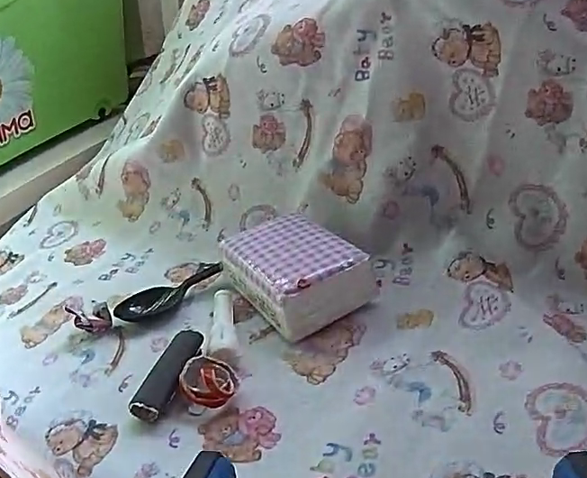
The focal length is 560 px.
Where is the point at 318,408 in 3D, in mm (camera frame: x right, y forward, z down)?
(9, 218, 68)

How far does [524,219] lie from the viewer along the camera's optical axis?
0.908 ft

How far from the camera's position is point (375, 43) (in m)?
0.296

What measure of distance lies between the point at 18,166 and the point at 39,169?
46 millimetres

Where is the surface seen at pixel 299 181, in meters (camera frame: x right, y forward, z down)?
(0.003, 0.334, -0.035)

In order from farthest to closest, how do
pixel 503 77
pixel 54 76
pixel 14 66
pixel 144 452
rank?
pixel 54 76, pixel 14 66, pixel 503 77, pixel 144 452

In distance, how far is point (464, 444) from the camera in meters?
0.190

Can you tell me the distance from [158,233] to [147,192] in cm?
3.8

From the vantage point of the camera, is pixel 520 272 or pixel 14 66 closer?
pixel 520 272

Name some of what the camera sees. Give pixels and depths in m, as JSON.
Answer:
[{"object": "wrapper", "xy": [93, 321], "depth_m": 0.279}]

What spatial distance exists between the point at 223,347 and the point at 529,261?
162 mm

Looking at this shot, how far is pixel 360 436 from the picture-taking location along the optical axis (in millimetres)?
200

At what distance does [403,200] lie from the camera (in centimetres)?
30.3

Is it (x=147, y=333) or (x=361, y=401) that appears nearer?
(x=361, y=401)

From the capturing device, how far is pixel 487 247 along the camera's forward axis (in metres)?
0.283

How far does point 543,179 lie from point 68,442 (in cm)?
26.5

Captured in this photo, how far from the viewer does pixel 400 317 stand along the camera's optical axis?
0.871 feet

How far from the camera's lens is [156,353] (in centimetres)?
26.4
